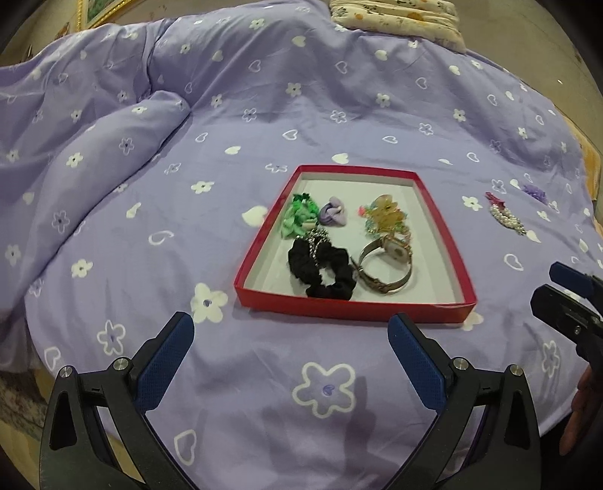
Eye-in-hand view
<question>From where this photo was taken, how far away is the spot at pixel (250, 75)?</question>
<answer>~51.2 centimetres.</answer>
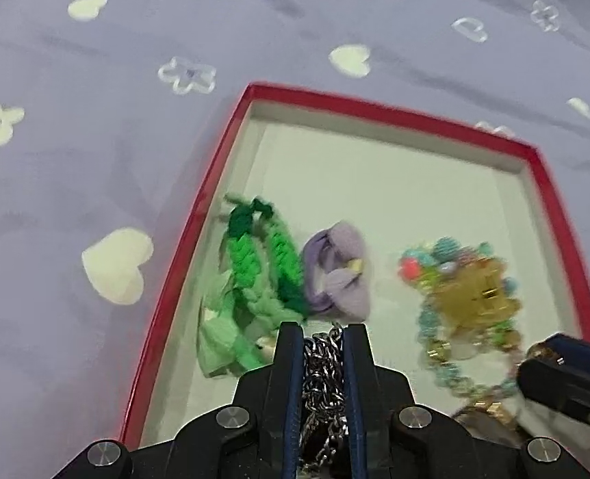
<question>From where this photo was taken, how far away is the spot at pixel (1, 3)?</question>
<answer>~29.0 centimetres.</answer>
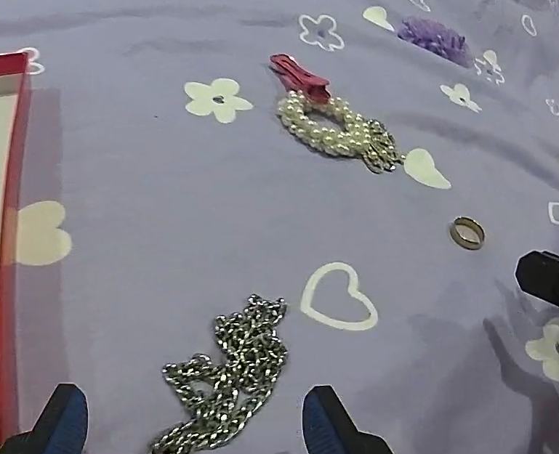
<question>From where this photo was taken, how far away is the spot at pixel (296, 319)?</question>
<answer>~18.8 centimetres.</answer>
